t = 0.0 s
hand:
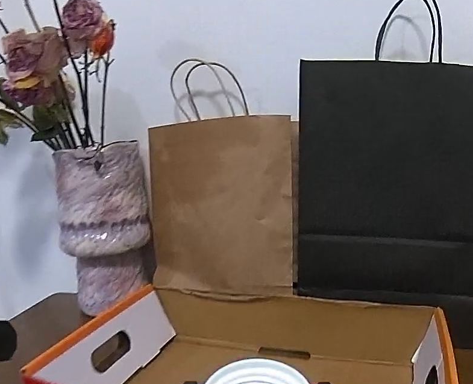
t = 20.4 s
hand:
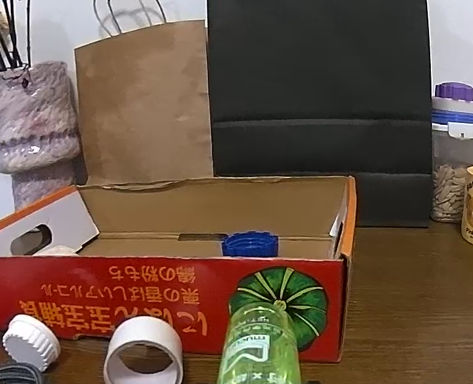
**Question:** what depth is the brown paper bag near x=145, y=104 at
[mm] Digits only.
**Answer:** 584

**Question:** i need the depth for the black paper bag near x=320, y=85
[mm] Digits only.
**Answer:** 492

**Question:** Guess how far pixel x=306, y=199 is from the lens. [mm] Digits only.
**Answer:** 462

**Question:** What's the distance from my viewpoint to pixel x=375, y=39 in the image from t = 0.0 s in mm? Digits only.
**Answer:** 557

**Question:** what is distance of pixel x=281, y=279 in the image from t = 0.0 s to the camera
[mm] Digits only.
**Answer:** 552

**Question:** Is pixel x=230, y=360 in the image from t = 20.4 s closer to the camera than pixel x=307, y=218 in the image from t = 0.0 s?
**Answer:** Yes.

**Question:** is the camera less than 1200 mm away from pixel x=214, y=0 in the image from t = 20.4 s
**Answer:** Yes.

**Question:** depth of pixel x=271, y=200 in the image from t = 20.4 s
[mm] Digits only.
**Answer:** 473

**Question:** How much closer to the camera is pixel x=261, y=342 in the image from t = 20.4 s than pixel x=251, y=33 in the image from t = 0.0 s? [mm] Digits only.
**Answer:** 457

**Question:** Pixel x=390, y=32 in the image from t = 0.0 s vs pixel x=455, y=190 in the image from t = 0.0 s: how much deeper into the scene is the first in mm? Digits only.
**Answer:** 105

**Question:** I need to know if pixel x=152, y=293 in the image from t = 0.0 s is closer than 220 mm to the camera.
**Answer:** No.

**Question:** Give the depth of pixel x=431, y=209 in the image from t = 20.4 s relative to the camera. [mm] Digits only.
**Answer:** 510

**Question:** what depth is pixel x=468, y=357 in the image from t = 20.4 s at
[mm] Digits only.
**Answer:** 245

